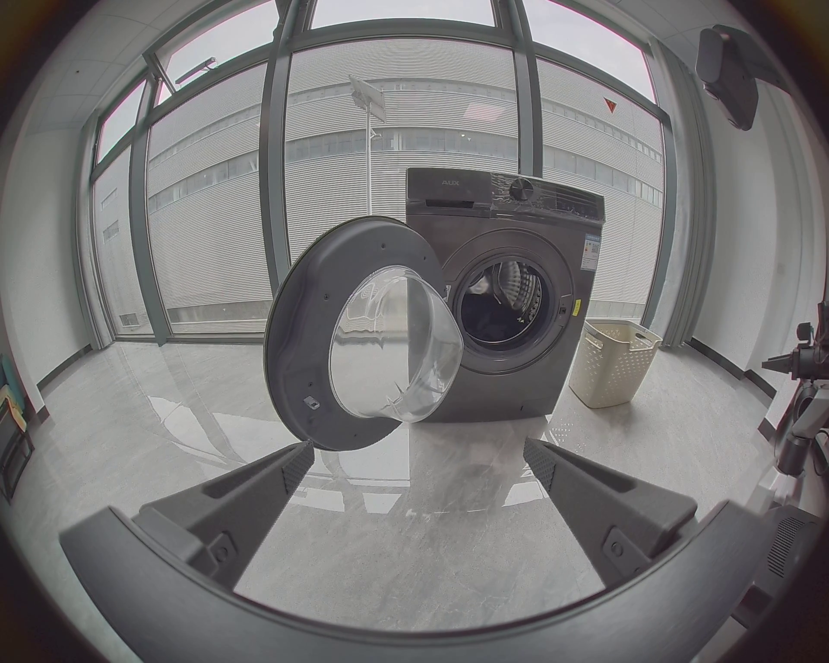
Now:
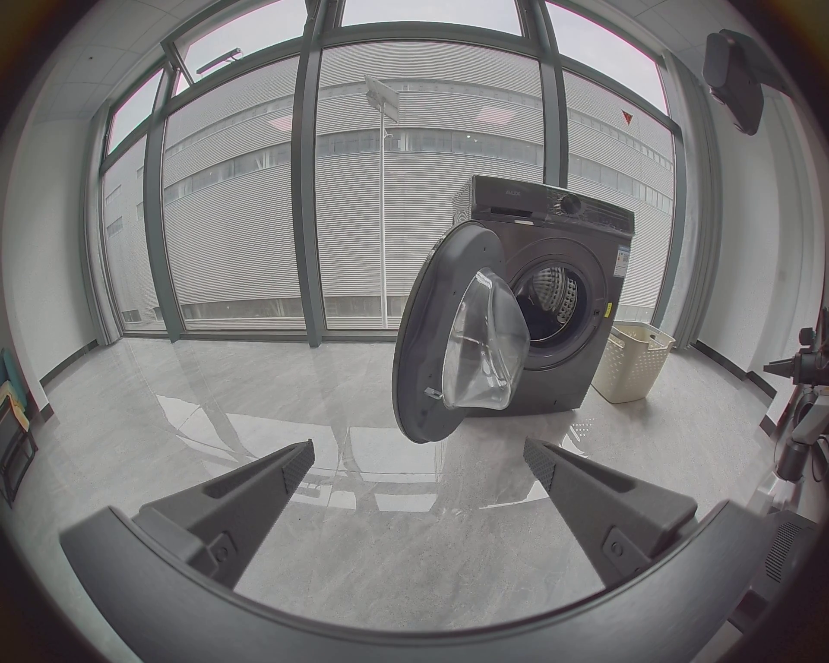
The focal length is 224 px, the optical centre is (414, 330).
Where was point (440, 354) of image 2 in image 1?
[318, 361]
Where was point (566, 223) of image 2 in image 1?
[517, 212]
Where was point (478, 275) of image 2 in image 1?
[377, 274]
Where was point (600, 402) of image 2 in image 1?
[578, 407]
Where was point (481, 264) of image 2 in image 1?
[383, 262]
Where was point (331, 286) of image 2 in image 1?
hidden
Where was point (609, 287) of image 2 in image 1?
[576, 282]
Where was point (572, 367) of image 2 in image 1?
[538, 371]
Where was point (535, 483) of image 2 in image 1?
[489, 496]
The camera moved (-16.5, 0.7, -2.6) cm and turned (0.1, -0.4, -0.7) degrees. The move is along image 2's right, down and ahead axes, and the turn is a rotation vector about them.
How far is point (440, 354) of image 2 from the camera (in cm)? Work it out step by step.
Same point in image 1: (318, 361)
Lens distortion: small
Without the rotation = (318, 361) rotated by (-0.1, 0.4, 0.7) degrees = (319, 360)
Disparity in x = 319 - 440 = -121 px
Pixels from centre = 319 - 414 = -95 px
Depth = (focal length * move right - pixels from centre * move ahead) / disparity = (224 * (-16.5) - (-95) * (-2.6)) / (-121) = (-3696 - 247) / (-121) = -3943 / (-121) = 32.6 cm
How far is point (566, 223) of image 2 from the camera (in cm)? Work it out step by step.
Same point in image 1: (517, 212)
Lens distortion: too large to triangulate
Estimated depth ≈ 52.9 cm
